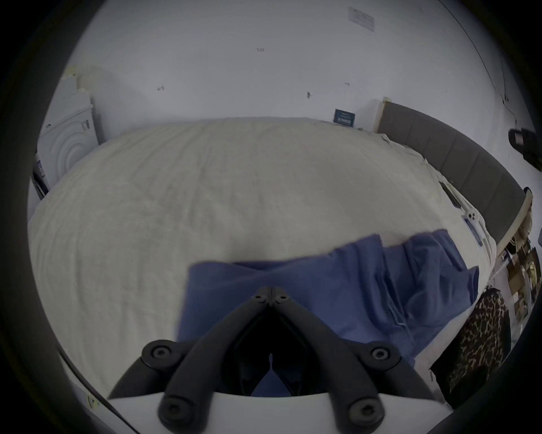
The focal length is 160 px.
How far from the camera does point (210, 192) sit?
0.818 feet

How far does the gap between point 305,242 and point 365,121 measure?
1330 millimetres

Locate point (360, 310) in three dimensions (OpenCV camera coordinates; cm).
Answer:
(9.5, 10.0, 13.6)

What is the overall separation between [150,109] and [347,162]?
1.246 meters

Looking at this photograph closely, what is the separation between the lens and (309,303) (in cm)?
13.5

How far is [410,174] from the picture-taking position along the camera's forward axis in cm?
43.4

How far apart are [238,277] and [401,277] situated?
0.698 feet

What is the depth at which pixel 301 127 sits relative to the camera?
0.664 m

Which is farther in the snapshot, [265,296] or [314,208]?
[314,208]

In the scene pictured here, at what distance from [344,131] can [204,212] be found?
86.7 cm

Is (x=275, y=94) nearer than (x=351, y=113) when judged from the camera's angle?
Yes

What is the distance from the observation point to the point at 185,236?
18.4 cm

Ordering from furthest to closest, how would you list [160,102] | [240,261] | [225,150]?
[160,102] → [225,150] → [240,261]

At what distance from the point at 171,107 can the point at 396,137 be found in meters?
1.508

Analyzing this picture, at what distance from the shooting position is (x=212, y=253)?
0.173 metres

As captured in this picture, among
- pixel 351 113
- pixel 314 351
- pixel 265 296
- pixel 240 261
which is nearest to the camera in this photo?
pixel 314 351

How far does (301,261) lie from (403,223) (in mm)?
244

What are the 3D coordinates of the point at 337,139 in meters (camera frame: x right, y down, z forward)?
(0.270, -0.318, 0.569)

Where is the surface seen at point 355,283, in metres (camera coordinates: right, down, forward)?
(0.094, 0.074, 0.153)

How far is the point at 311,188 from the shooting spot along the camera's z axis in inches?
11.25

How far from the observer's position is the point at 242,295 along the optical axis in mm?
132

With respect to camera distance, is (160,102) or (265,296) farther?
(160,102)

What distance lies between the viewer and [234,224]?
20.7 cm
